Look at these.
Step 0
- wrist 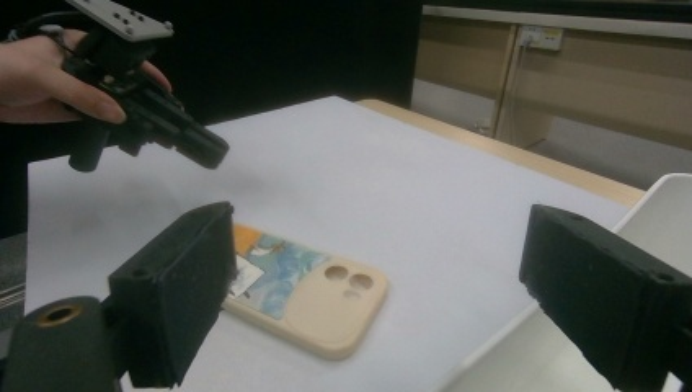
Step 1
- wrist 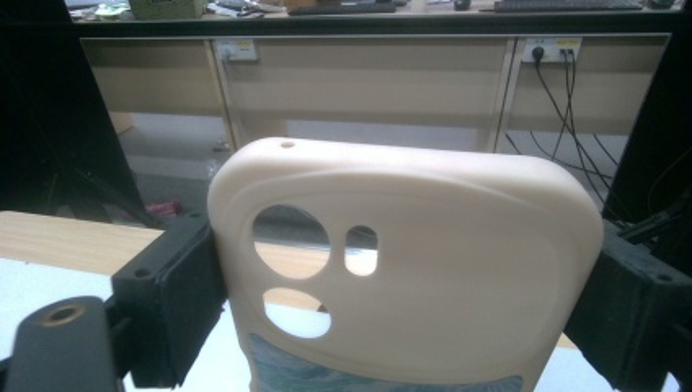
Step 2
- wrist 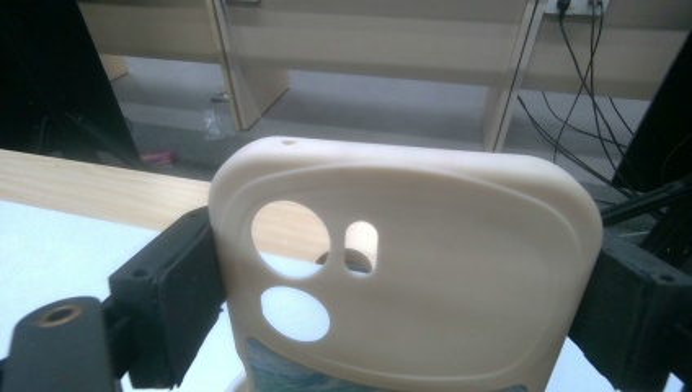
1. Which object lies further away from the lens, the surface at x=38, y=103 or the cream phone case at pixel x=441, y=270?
The surface at x=38, y=103, by depth.
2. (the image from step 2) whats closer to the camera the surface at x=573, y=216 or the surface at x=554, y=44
The surface at x=573, y=216, by the look of it.
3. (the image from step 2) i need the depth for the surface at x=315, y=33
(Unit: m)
I'd say 1.403 m.
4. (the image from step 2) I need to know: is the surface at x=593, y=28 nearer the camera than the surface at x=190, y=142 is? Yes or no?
Yes
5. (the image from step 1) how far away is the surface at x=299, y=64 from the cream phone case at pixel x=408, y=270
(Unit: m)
Approximately 1.505 m.
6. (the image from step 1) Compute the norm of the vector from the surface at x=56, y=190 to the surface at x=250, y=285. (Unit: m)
I'd say 1.614 m.
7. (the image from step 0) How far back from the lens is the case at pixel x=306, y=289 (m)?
I'd say 0.270 m.
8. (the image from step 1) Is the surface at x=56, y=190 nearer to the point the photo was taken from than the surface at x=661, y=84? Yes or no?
No
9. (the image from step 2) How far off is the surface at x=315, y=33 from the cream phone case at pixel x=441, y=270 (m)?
I'd say 1.490 m.
